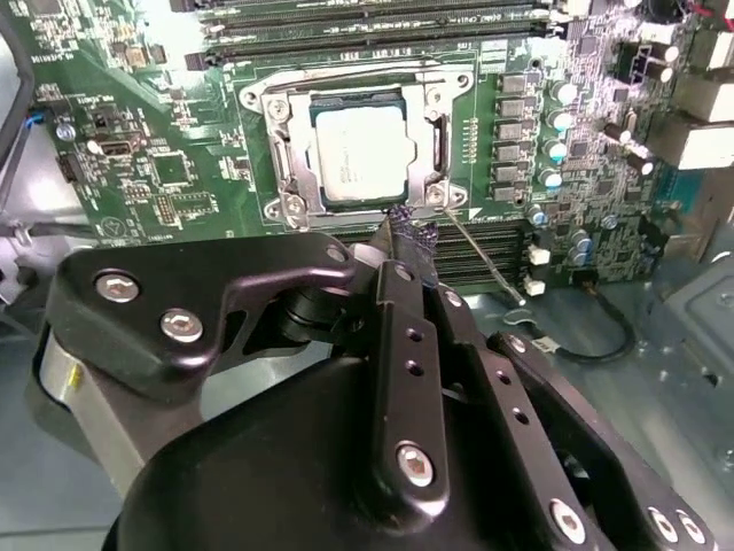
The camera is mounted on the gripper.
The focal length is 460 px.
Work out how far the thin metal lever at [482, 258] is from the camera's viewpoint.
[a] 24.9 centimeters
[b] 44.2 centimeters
[a] 24.9 centimeters
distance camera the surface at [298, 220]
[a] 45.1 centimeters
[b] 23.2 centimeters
[b] 23.2 centimeters
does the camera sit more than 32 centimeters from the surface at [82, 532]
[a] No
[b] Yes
[a] No
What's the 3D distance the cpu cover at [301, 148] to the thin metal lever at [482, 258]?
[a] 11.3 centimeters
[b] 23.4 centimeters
[a] 11.3 centimeters
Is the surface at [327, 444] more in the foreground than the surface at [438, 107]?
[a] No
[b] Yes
[b] Yes
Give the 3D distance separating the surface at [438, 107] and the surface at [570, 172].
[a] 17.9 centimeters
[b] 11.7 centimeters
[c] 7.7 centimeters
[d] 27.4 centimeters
[c] 7.7 centimeters
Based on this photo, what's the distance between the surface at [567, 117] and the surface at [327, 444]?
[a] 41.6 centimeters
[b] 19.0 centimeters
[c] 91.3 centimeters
[b] 19.0 centimeters
